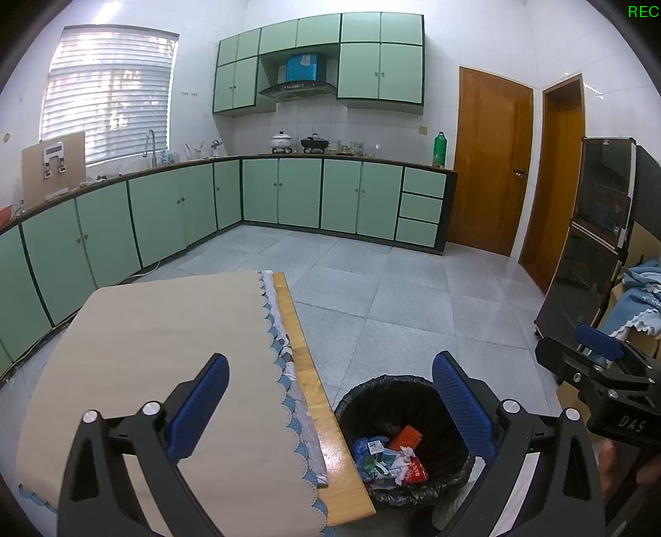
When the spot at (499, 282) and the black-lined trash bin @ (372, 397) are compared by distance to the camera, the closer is the black-lined trash bin @ (372, 397).
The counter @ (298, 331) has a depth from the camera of 44.9 cm.
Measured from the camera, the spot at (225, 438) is 23.7 cm away.
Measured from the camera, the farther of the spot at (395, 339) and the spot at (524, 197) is the spot at (524, 197).
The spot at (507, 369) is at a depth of 94.1 cm.
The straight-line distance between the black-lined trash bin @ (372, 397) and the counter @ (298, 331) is 27.9 cm.
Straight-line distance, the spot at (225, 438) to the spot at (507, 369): 122.2 cm.
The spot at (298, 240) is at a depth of 225.0 cm.
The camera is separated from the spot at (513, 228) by 220.2 cm.
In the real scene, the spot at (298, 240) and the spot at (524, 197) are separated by 243.7 cm, point to point.
